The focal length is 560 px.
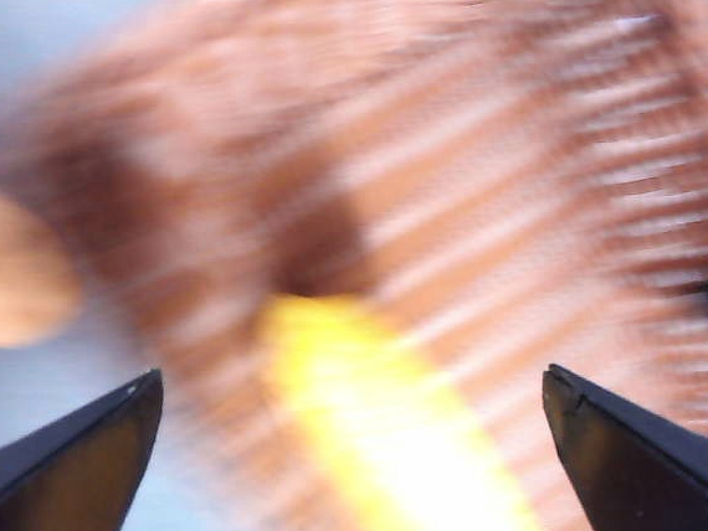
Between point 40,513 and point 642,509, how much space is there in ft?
0.259

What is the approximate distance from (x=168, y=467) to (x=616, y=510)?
7.5cm

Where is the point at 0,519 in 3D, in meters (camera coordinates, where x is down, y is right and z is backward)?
(0.028, -0.040, -0.063)

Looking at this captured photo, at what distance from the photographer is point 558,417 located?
0.103 metres

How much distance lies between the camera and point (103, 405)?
98mm

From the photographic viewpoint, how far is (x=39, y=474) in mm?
75

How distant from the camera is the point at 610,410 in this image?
9.7 centimetres

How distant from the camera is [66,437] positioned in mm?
85

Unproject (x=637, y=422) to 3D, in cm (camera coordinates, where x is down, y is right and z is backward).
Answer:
(2.6, 4.6, -9.2)

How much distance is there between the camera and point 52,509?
7.5 centimetres

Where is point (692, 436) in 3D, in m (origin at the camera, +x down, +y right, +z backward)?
(0.027, 0.053, -0.088)

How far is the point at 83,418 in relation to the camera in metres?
0.092

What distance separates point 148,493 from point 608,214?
0.673 feet

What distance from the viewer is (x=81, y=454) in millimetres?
85

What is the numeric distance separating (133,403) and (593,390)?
0.084m

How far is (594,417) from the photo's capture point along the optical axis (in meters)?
0.100
